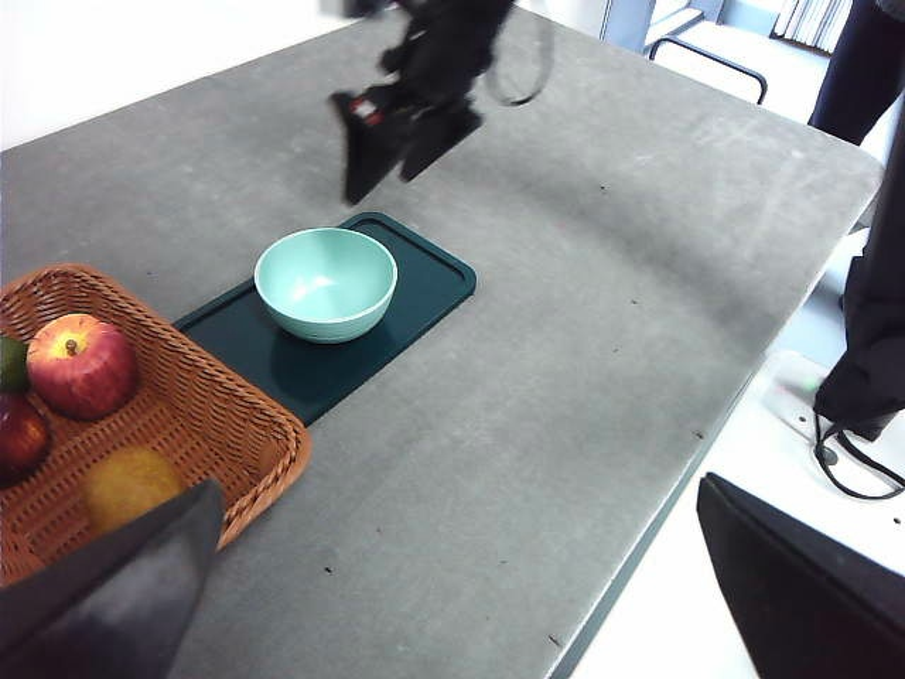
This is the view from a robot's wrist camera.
what depth is the plate at
[millimetres] No need to be exact. Say it as you would aloud.
=> six hundred forty-five millimetres
open gripper how much for the teal bowl, in millimetres? No need to be exact. Say it as you would aloud.
=> one hundred twenty millimetres
How far off is the red apple from whoever took this picture, in millimetres? No need to be exact. Say it as you would aloud.
=> four hundred fifty-three millimetres
how far away is the golden oval fruit from the camera in this shot
[millimetres] No need to be exact. Say it as you would aloud.
=> four hundred ten millimetres
What depth does the camera see the dark maroon fruit at, in millimetres? No need to be exact. Say it as you would aloud.
=> four hundred thirty-three millimetres
